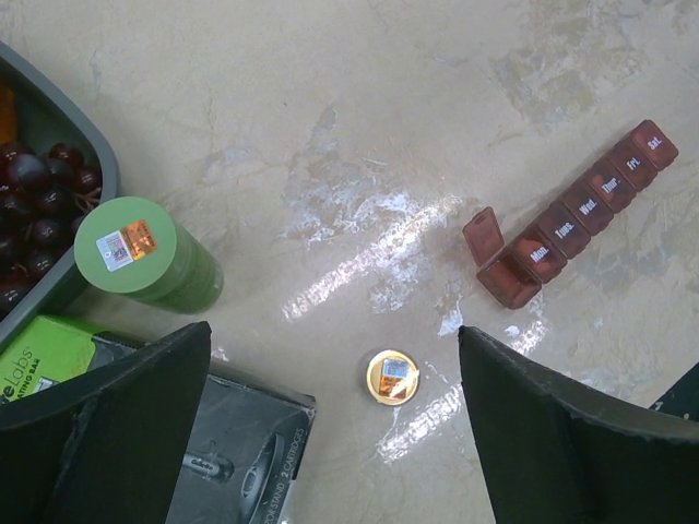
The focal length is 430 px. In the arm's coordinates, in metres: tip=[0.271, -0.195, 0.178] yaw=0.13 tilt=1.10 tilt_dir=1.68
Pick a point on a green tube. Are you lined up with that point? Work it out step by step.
Green tube: pixel (134, 253)
Spot straight below the gripper: (330, 357)
Offset right in the picture ≈ -0.097 m
Offset up in the picture ≈ 0.044 m
Picture right, in the arm's axes = (cos(yaw), sin(yaw)) = (cos(0.13), sin(0.13)) = (0.992, 0.130)
Picture up, in the arm's axes = (-sin(yaw), cos(yaw)) = (-0.130, 0.992)
Move = offset right × picture right + offset up × picture up = -0.097 × (0.992, 0.130) + 0.044 × (-0.130, 0.992) = (-0.102, 0.031) m
Target = tip + move = (0.271, -0.195) + (-0.102, 0.031) = (0.169, -0.164) m
Distance to move = √((-0.102)² + 0.031²) = 0.107 m
Lined up (within 0.02 m)? 0.107 ≥ 0.02, so no
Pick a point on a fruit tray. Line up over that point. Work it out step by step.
Fruit tray: pixel (49, 119)
Spot straight below the gripper: (330, 357)
Offset right in the picture ≈ -0.210 m
Offset up in the picture ≈ 0.168 m
Picture right, in the arm's axes = (cos(yaw), sin(yaw)) = (cos(0.13), sin(0.13)) = (0.992, 0.130)
Picture up, in the arm's axes = (-sin(yaw), cos(yaw)) = (-0.130, 0.992)
Move = offset right × picture right + offset up × picture up = -0.210 × (0.992, 0.130) + 0.168 × (-0.130, 0.992) = (-0.230, 0.139) m
Target = tip + move = (0.271, -0.195) + (-0.230, 0.139) = (0.041, -0.056) m
Distance to move = √((-0.230)² + 0.139²) = 0.269 m
Lined up already (within 0.02 m)? 0.269 ≥ 0.02, so no
